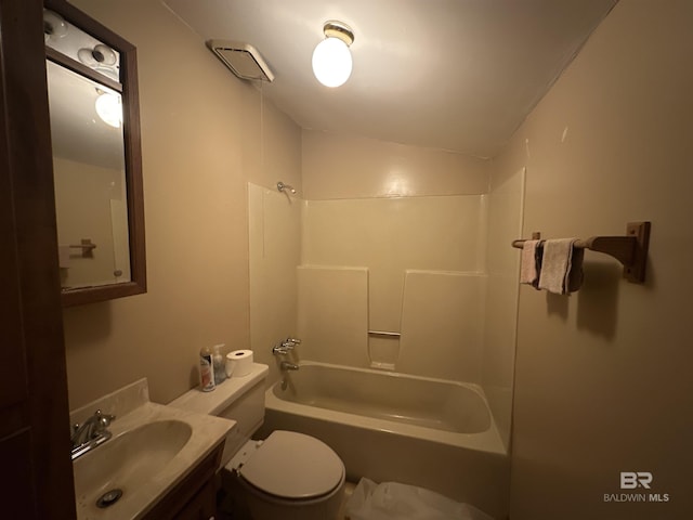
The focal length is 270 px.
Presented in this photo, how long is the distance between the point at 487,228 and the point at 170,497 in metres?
2.29

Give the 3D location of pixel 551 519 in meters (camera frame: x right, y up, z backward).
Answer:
(0.79, -1.00, -1.04)

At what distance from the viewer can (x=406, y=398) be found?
227cm

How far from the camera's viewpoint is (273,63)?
1.40m

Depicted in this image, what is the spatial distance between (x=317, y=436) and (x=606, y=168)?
6.30 ft

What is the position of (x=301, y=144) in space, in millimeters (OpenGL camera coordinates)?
(-403, 1035, -2418)

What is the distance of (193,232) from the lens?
1.30 meters

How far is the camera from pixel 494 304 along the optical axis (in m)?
1.89

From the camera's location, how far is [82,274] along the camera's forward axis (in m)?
0.85

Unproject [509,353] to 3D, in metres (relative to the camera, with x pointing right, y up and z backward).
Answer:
(0.92, -0.53, -1.53)

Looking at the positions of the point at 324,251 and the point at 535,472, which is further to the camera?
the point at 324,251

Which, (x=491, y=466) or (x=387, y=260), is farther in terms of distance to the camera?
(x=387, y=260)

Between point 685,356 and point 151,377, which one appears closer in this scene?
point 685,356

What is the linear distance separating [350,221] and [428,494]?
193 centimetres

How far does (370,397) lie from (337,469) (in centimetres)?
108

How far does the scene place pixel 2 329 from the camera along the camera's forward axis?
1.15 ft

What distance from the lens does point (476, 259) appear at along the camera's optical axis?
2.17 metres

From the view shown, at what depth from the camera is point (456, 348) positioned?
86.3 inches

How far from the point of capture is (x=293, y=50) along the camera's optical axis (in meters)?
1.25

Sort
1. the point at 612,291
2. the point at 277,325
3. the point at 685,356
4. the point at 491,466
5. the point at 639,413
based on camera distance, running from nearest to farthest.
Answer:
the point at 685,356
the point at 639,413
the point at 612,291
the point at 491,466
the point at 277,325

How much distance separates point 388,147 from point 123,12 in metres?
1.74

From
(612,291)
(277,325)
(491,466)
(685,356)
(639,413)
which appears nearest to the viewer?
(685,356)

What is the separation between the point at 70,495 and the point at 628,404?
47.4 inches
